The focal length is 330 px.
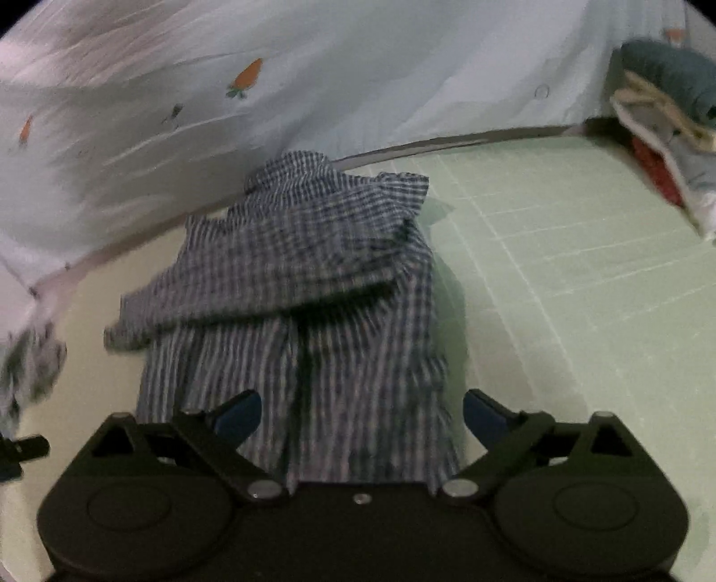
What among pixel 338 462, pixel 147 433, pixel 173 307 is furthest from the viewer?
pixel 173 307

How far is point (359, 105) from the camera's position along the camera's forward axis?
0.371 m

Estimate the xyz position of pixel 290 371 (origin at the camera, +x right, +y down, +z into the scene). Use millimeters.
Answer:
(-56, 43, 239)

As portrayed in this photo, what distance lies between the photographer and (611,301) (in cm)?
23.0

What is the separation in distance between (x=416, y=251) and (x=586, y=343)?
0.160 m

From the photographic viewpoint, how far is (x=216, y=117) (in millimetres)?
366

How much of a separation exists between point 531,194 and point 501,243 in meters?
0.108

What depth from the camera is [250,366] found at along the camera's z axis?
246 millimetres

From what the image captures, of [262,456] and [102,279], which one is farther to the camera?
[102,279]

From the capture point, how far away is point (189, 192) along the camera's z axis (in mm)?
473

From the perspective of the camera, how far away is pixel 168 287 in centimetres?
31.7

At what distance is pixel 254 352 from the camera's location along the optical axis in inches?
9.96

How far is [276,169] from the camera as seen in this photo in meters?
0.454

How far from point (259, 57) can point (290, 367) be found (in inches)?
14.31

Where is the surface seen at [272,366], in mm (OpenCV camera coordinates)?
(-71, 40, 243)

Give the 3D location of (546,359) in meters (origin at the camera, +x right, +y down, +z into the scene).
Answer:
(0.133, 0.034, 0.217)

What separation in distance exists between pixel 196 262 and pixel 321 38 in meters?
0.297

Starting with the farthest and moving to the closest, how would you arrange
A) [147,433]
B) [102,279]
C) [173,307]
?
[102,279], [173,307], [147,433]

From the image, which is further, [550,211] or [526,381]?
[550,211]

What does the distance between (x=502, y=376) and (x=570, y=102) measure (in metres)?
0.436

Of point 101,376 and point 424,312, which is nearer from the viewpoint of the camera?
point 424,312

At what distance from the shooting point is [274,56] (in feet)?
0.986

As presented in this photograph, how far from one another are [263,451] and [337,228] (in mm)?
202
